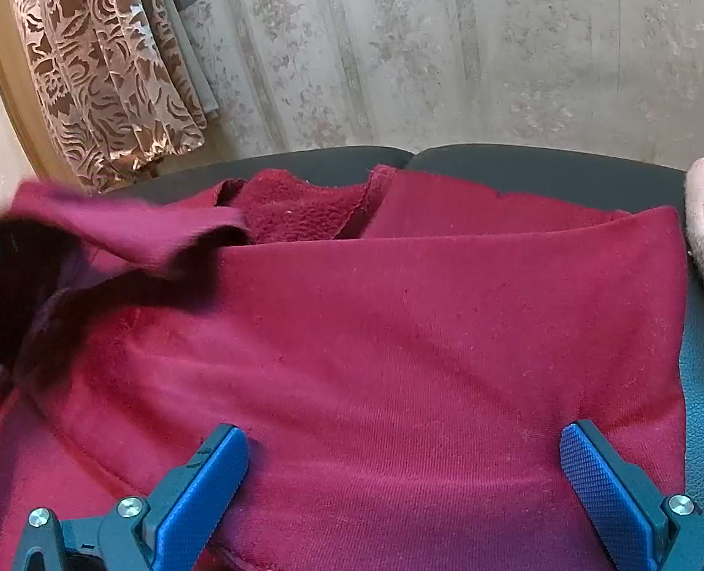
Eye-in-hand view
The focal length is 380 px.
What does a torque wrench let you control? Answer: how tightly a fastener is turned
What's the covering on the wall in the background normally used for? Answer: decorating interior walls
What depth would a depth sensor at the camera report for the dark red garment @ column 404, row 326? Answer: It's 13.1 centimetres away.
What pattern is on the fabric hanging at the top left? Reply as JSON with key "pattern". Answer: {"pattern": "swirling, leaf-like shapes"}
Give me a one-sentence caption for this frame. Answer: A gripper's two blue-padded fingers reach over a dark red cloth spread on a dark cushioned surface.
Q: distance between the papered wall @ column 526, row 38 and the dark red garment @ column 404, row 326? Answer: Around 45.7 centimetres.
